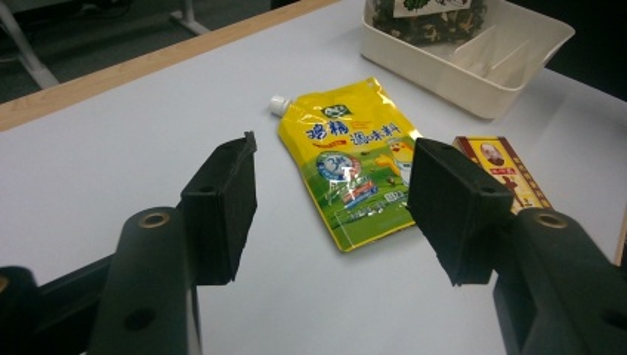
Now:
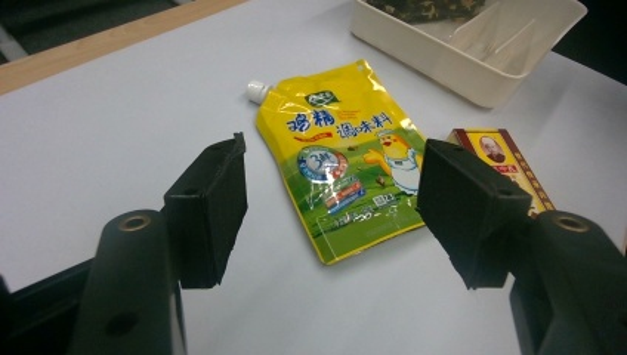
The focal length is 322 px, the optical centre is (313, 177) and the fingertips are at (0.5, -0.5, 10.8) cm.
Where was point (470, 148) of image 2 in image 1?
[472, 153]
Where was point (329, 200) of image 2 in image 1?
[345, 196]
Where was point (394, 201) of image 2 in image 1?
[403, 198]
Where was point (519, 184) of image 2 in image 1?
[517, 184]
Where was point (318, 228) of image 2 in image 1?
[336, 221]
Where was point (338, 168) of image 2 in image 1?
[352, 169]
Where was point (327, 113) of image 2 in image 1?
[341, 123]
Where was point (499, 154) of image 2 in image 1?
[498, 158]
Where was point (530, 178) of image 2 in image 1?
[527, 179]
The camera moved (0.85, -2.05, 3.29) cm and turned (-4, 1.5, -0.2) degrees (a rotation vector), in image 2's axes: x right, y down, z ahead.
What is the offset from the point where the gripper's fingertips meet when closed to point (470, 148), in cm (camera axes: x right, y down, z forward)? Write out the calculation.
Same point in image 1: (472, 153)
Lens distortion: small
With the camera's turn undone = (472, 153) rotated by (4, -1.5, 0.2) degrees = (463, 131)
Shift in y = 131 - 148 = -17 px
Pixels from centre = 131 - 177 = -46 px
Depth = (focal length × move down - pixels from centre × move ahead) / shift = (322 × (-2.05) - (-46) × 3.29) / (-17) = (-660.1 - (-151.34)) / (-17) = -508.76 / (-17) = 29.9 cm
Right of the camera = (x - centre x) × depth / focal length = (470 - 313) × 29.9 / 322 = 14.6 cm
Down from the camera = (y - centre y) × depth / focal length = (148 - 177) × 29.9 / 322 = -2.7 cm
Offset = (right, down, depth) - fingertips = (14.6, -2.7, 29.9) - (0.5, -0.5, 10.8) = (14.1, -2.2, 19.1) cm
Between the fingers? no
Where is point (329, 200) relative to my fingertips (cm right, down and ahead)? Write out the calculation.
Same point in image 1: (345, 196)
Lens distortion: small
With the camera's turn undone = (345, 196) rotated by (4, -1.5, 0.2) degrees = (336, 174)
Shift in y = 174 - 200 = -26 px
Pixels from centre = 174 - 177 = -3 px
Depth = (focal length × move down - pixels from centre × move ahead) / shift = (322 × (-2.05) - (-3) × 3.29) / (-26) = (-660.1 - (-9.87)) / (-26) = -650.23 / (-26) = 25.0 cm
Right of the camera = (x - centre x) × depth / focal length = (329 - 313) × 25.0 / 322 = 1.2 cm
Down from the camera = (y - centre y) × depth / focal length = (200 - 177) × 25.0 / 322 = 1.8 cm
Offset = (right, down, depth) - fingertips = (1.2, 1.8, 25.0) - (0.5, -0.5, 10.8) = (0.7, 2.3, 14.2) cm
Between the fingers? no
